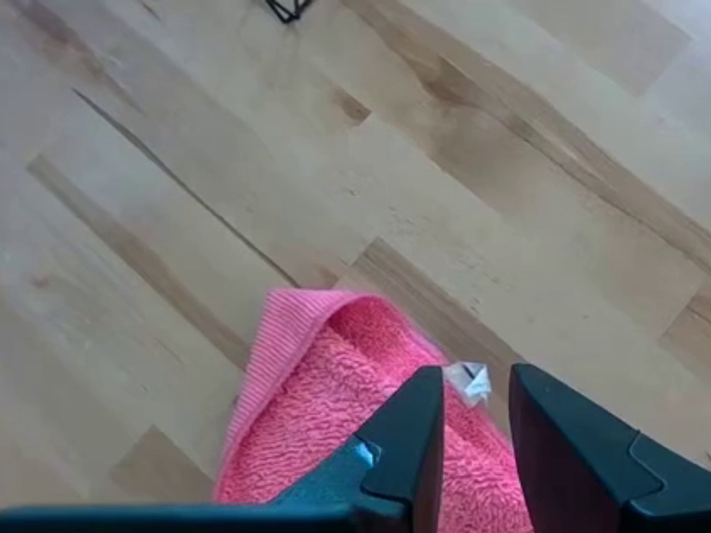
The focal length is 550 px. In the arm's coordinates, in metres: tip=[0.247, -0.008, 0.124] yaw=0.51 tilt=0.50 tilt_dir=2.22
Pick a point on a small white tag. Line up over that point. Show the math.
Small white tag: pixel (470, 380)
Where the gripper would land: (484, 385)
Error right in the picture ≈ -0.006 m
Error up in the picture ≈ 0.002 m
Picture right, in the arm's axes = (cos(yaw), sin(yaw)) = (cos(0.51), sin(0.51)) = (0.873, 0.488)
Picture up, in the arm's axes = (-sin(yaw), cos(yaw)) = (-0.488, 0.873)
Move = error right × picture right + error up × picture up = -0.006 × (0.873, 0.488) + 0.002 × (-0.488, 0.873) = (-0.006, -0.001) m
Goal = tip + move = (0.247, -0.008) + (-0.006, -0.001) = (0.241, -0.009) m
Distance to move = √((-0.006)² + (-0.001)²) = 0.006 m
Already lined up (within 0.02 m)? 0.006 < 0.02, so yes
